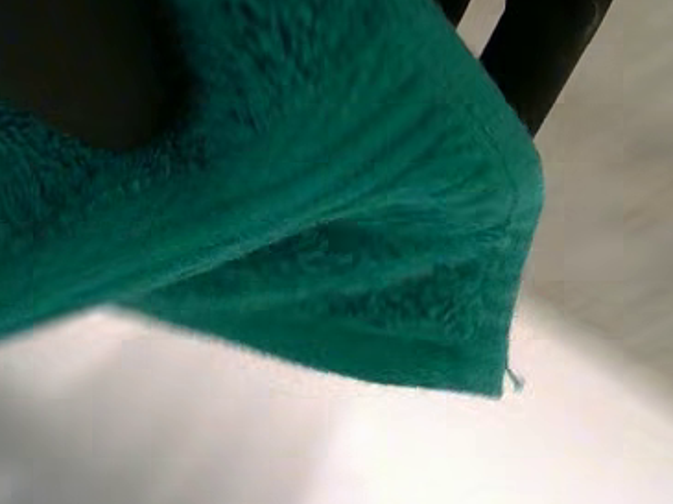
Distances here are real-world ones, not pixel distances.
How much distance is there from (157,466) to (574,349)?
0.412 m

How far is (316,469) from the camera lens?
1.040 ft

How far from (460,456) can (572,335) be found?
10.57 inches

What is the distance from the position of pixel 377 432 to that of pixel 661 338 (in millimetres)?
343

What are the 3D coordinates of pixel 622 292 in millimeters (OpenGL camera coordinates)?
(226, -31, -607)

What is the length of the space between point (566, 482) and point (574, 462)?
2.4 centimetres

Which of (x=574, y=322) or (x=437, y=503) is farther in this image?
(x=574, y=322)

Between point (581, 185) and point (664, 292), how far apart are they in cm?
10.5

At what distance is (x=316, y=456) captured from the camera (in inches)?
12.71

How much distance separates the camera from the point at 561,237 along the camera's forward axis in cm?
60.5

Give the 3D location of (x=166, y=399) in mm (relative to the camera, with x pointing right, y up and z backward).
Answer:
(-70, -60, -298)

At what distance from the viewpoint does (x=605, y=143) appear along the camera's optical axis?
1.877ft

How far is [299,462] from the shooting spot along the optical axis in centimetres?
31.5

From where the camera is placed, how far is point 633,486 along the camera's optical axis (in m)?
0.463

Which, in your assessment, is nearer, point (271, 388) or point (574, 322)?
point (271, 388)

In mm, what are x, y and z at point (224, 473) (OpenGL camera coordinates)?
(-44, -85, -286)

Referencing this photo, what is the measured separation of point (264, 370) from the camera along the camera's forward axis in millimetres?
349

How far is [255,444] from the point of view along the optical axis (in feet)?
1.009

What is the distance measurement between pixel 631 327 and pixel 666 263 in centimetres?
6.0

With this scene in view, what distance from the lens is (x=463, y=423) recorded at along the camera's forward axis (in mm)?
416
